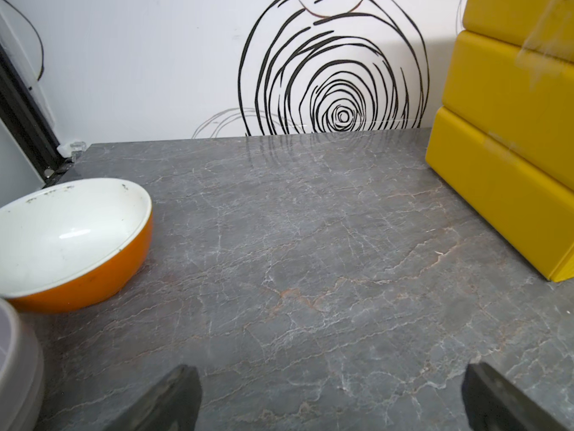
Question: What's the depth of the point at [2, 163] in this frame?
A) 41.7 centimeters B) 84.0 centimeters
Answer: A)

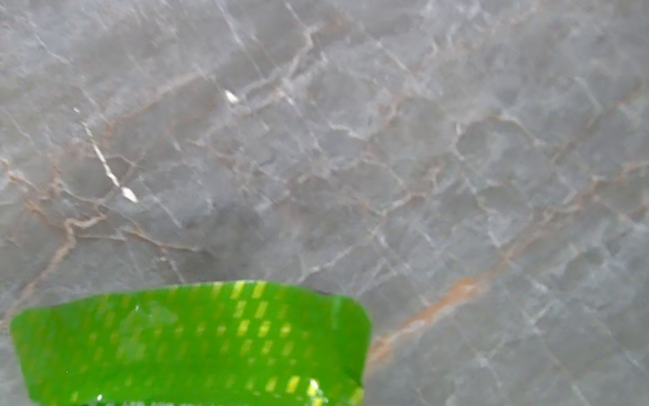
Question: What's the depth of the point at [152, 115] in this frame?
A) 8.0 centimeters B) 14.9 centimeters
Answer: B)

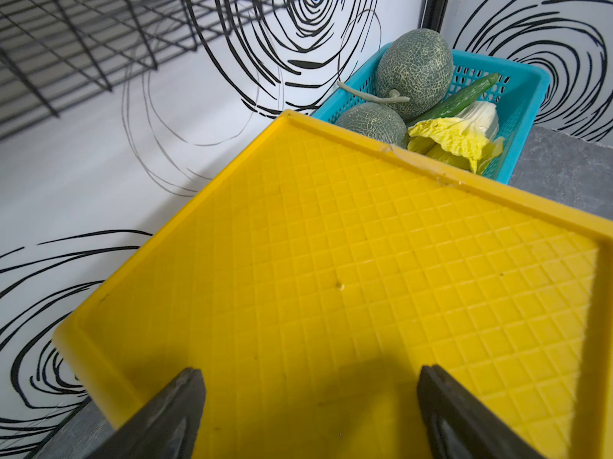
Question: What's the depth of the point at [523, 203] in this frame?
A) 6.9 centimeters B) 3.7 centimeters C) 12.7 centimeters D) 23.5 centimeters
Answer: C)

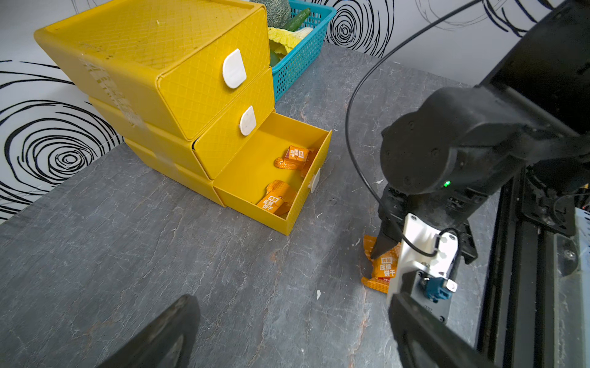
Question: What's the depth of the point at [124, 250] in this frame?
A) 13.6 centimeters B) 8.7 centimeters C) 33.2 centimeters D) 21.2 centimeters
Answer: C)

